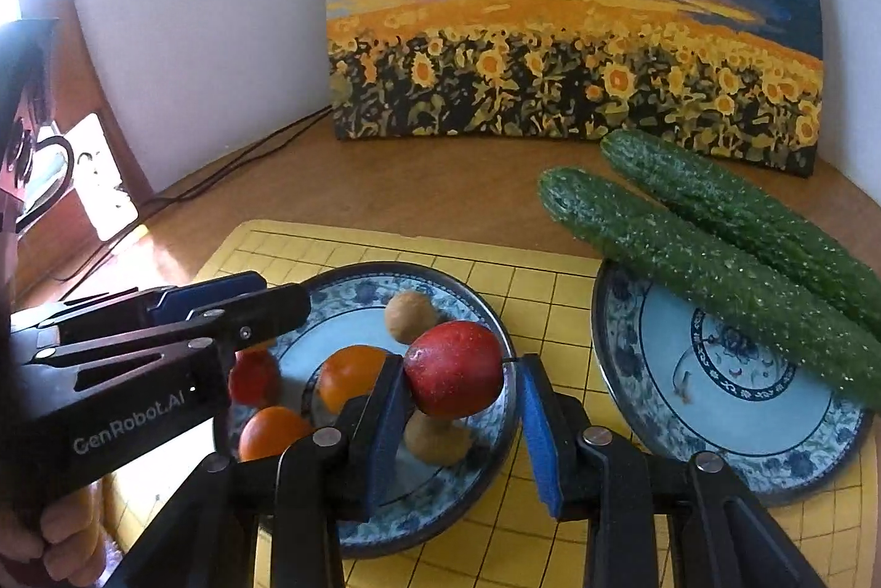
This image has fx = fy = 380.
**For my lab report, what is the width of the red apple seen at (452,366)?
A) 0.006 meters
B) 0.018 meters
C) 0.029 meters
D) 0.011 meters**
C) 0.029 meters

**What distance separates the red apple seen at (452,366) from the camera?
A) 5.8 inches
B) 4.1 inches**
B) 4.1 inches

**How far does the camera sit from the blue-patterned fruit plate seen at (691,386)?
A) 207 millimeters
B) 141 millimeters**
B) 141 millimeters

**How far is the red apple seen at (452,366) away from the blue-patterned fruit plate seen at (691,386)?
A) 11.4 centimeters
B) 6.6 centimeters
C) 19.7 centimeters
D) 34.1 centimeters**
A) 11.4 centimeters

